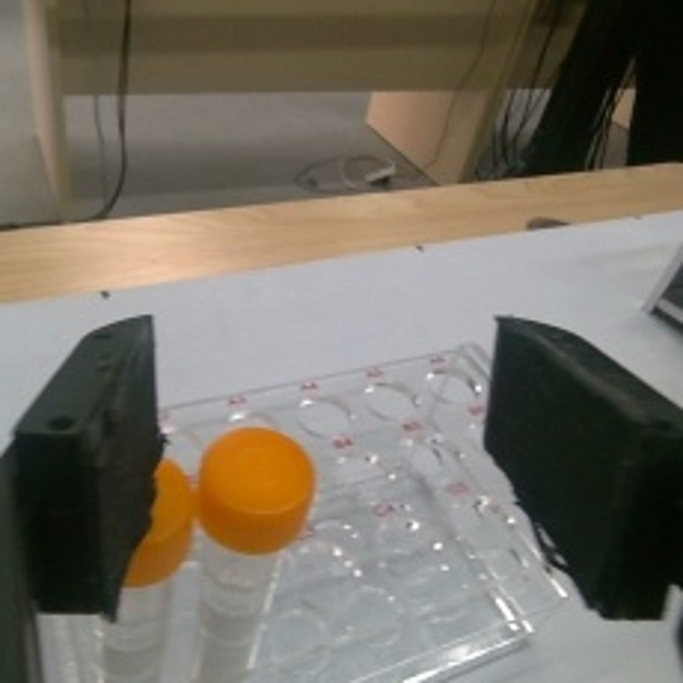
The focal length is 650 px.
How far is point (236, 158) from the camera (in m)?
2.032
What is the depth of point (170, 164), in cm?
194.4
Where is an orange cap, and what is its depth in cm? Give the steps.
Location: (256, 479)
Endpoints: (256, 429), (256, 553)
Size in the image = 553 − 429 = 124 px
Real size ≈ 2.2 cm
Distance from the camera = focal length × real size ÷ size in the image = 650 × 2.2 ÷ 124 = 11.5 cm
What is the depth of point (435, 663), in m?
0.214
